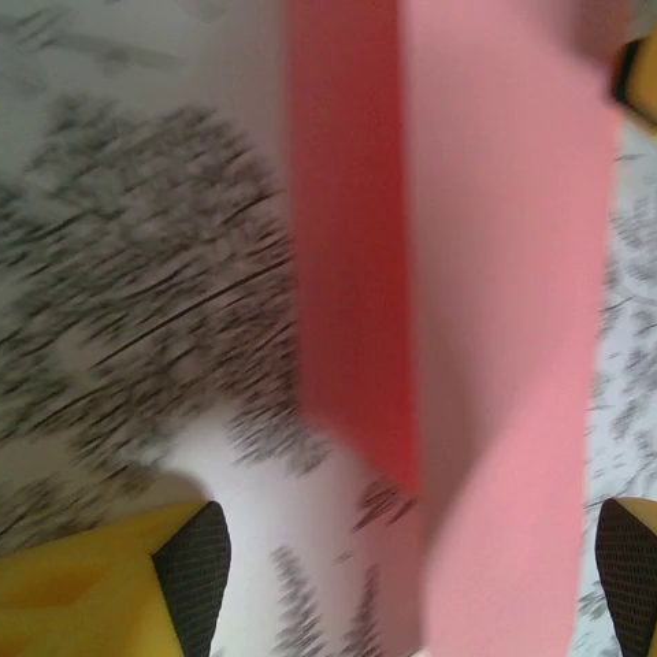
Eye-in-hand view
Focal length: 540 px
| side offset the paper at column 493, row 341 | Right: 0.022 meters. |
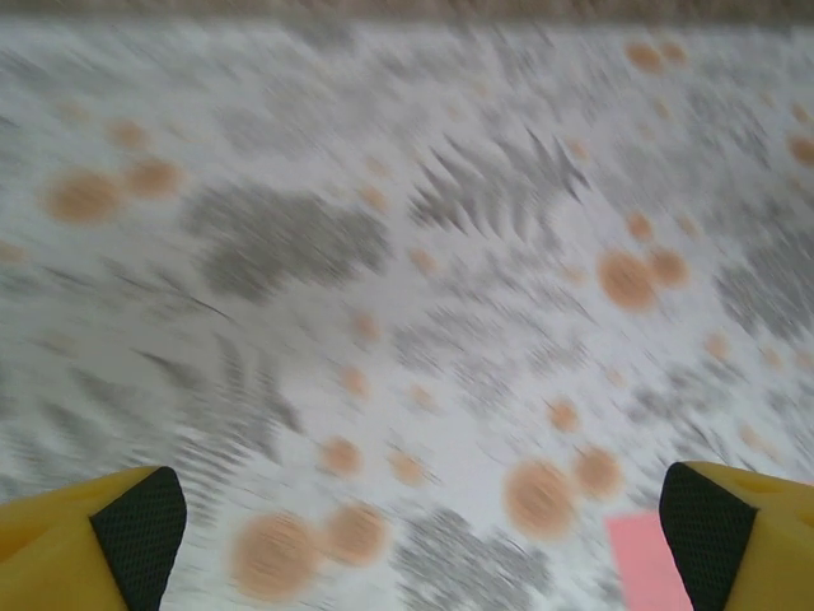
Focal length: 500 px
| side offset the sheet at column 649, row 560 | Right: 0.134 meters. |
